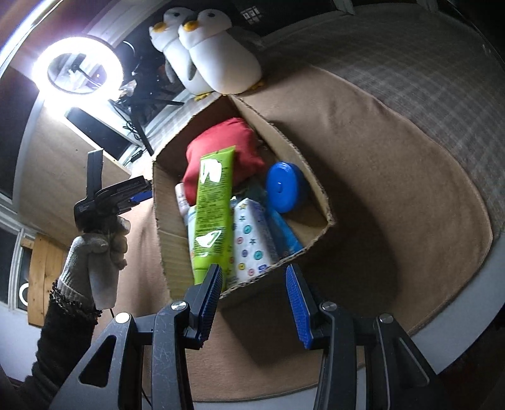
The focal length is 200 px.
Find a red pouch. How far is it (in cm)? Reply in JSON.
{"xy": [220, 148], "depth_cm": 22.8}
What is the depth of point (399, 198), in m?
0.156
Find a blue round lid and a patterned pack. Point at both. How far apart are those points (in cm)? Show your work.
Blue round lid: pixel (280, 186), depth ≈ 18.7 cm
Patterned pack: pixel (252, 243), depth ≈ 17.1 cm
Offset in the image plane ≈ 5.9 cm
Depth offset = 18.7 - 17.1 = 1.6 cm
Distance = sqrt(offset in the image plane^2 + depth offset^2) = sqrt(5.9^2 + 1.6^2) = 6.1 cm
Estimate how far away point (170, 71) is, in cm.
39.2
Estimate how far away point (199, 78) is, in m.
0.370
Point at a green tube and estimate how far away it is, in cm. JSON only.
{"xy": [213, 207], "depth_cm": 19.3}
